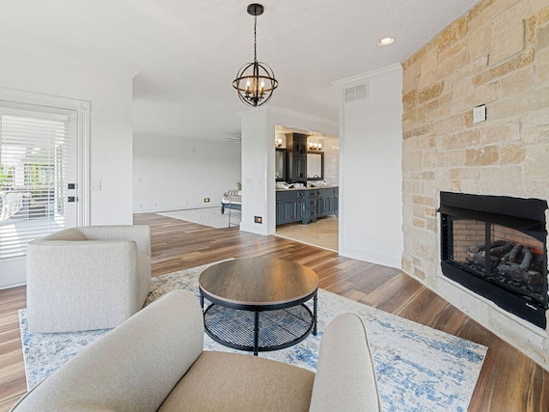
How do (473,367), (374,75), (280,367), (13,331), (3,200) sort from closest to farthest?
(280,367) → (473,367) → (13,331) → (3,200) → (374,75)

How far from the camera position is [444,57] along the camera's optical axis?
112 inches

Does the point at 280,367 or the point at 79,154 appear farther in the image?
the point at 79,154

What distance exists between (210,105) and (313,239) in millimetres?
3265

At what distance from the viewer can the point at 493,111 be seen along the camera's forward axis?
2272 mm

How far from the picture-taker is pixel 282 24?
272cm

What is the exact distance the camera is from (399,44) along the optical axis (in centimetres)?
317

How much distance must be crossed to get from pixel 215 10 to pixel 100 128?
2.05 metres

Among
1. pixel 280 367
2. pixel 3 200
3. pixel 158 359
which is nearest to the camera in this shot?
pixel 158 359

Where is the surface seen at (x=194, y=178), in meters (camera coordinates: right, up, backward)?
(-2.95, 1.00, -10.64)

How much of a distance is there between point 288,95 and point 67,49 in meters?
3.10

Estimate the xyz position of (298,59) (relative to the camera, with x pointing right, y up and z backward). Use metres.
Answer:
(0.29, 1.77, -3.51)

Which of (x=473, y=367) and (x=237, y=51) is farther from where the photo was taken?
(x=237, y=51)

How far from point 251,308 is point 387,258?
2724mm

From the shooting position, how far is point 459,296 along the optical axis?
264cm

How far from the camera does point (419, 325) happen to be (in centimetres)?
232

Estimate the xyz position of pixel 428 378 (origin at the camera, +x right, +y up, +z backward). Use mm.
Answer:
(896, -1004, -1715)

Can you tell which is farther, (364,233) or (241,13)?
(364,233)

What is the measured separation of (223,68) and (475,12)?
8.79 ft

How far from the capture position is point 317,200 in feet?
24.7

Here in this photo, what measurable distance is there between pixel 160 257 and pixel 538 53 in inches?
174

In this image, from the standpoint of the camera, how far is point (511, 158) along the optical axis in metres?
2.12

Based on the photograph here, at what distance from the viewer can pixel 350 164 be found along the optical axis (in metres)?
4.31
